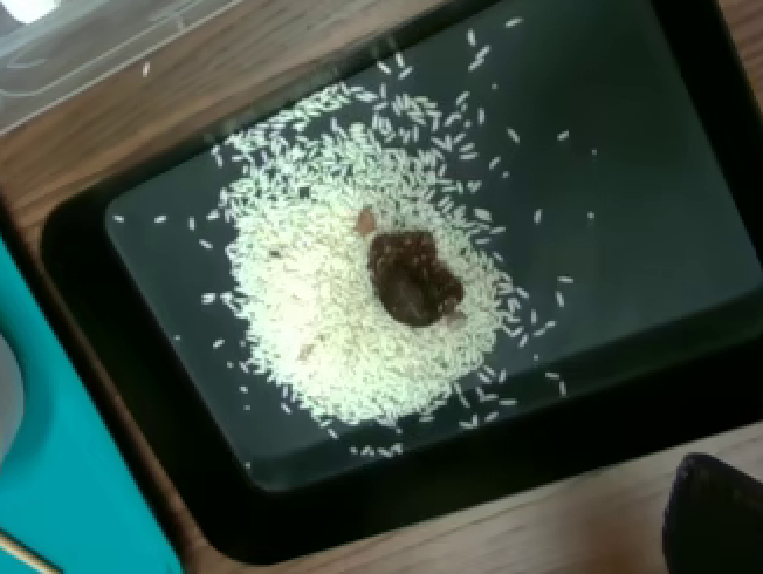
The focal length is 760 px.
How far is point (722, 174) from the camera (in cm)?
29.0
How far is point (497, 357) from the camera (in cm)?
33.0
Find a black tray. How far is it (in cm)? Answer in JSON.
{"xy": [693, 347], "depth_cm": 31.2}
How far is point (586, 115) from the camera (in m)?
0.294
